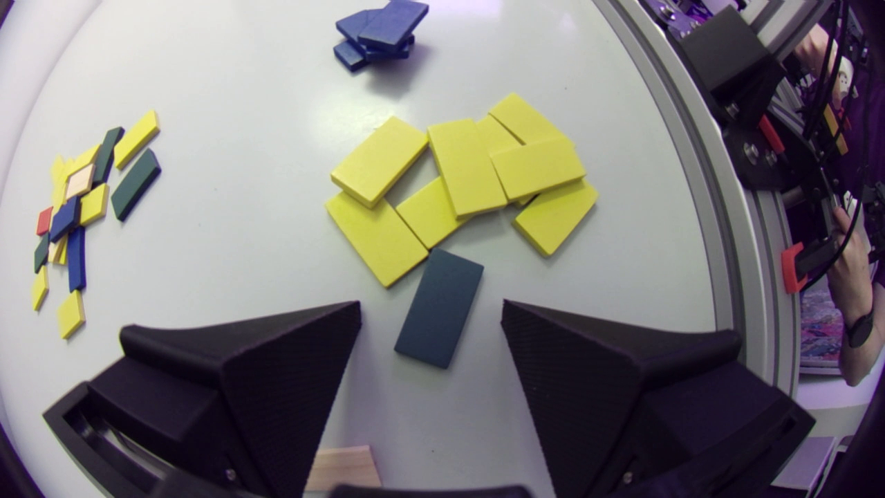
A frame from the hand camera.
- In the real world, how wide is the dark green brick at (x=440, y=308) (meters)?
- about 0.021 m
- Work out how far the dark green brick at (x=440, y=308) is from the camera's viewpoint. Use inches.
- about 4.5 in
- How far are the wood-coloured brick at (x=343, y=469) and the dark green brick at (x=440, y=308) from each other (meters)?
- about 0.077 m
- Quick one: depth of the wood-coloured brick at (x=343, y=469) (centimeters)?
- about 9.2 cm
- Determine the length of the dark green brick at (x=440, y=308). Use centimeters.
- about 4.2 cm
